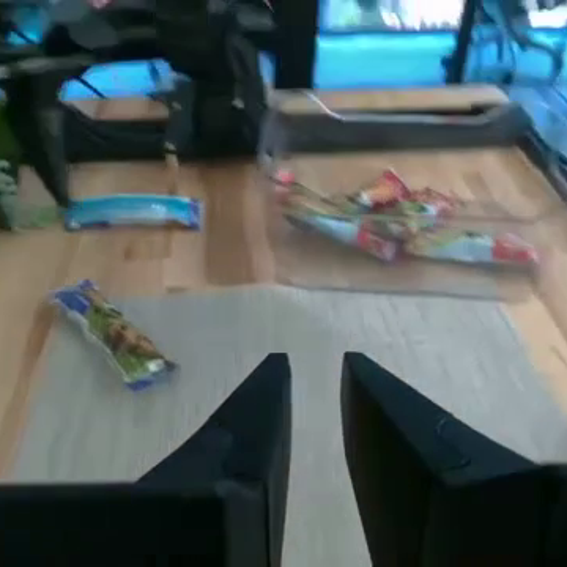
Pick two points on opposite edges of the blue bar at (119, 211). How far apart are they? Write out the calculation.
Physical span: about 13.9 cm
Edges: (62, 211), (200, 211)
Span in the image = 200 - 62 = 138 px
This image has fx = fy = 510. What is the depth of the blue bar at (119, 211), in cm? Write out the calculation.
Depth = focal length * physical span / span in the image = 510 * 13.9 / 138 = 51.4 cm
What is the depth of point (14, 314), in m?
0.42
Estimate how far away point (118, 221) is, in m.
0.50
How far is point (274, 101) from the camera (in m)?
0.68
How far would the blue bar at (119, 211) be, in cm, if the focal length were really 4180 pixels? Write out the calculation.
Depth = focal length * physical span / span in the image = 4180 * 13.9 / 138 = 421.0 cm
